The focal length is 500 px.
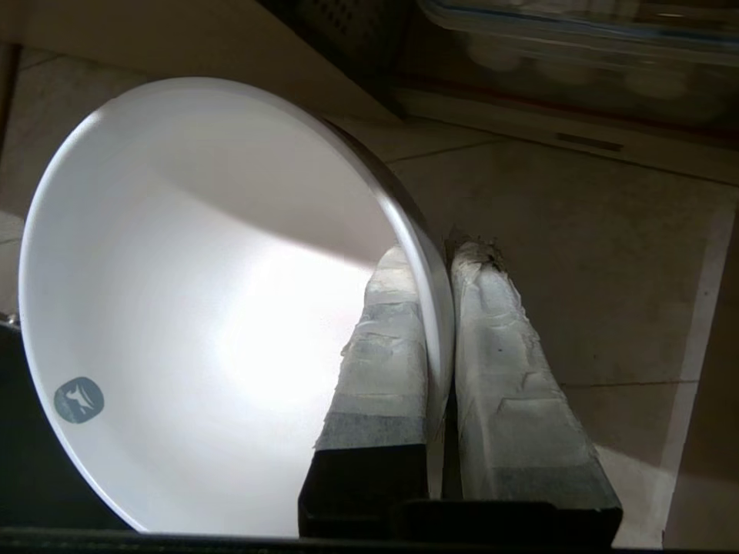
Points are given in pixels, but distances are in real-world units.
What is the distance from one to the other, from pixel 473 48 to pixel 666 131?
212 millimetres

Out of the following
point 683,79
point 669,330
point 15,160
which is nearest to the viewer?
point 683,79

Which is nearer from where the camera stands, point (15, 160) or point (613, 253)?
point (613, 253)

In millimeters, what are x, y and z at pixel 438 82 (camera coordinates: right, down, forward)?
(80, -224, 568)

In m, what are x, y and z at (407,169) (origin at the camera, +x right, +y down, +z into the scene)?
(0.054, -0.150, 0.694)

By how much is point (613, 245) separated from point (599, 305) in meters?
0.075

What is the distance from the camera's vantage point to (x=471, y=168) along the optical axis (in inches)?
26.00

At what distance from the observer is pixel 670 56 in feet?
1.081

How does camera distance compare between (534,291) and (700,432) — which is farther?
(534,291)

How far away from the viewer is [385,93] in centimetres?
57.4

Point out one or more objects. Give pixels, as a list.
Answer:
- white bowl (208, 308)

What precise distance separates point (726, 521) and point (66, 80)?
46.46 inches

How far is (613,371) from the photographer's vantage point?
23.16 inches

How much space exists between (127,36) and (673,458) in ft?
2.643

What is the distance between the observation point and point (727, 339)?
0.457m

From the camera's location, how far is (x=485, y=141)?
653 millimetres

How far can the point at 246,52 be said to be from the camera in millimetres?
508

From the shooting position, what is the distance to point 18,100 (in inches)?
40.00
